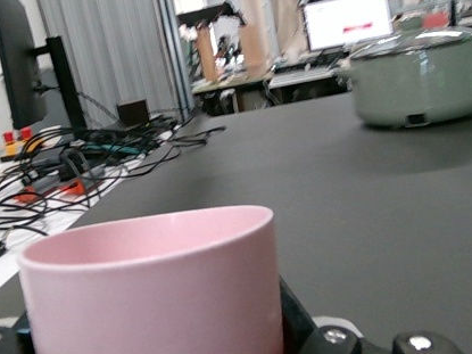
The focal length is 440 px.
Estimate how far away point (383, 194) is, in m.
0.517
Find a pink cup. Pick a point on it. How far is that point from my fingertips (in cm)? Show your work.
Where the fingertips would meet: at (172, 307), depth ≈ 16.4 cm
Pink cup: at (155, 310), depth ≈ 9.3 cm
Ahead = object depth - fingertip depth = 9.3 - 16.4 = -7.1 cm
Right of the fingertips ≈ 0.1 cm
Down from the fingertips ≈ -2.7 cm
Distance = sqrt(ahead^2 + right^2 + down^2) = sqrt((-7.1)^2 + 0.1^2 + (-2.7)^2) = 7.6 cm
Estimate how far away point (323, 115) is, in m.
1.110
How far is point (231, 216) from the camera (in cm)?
15.1
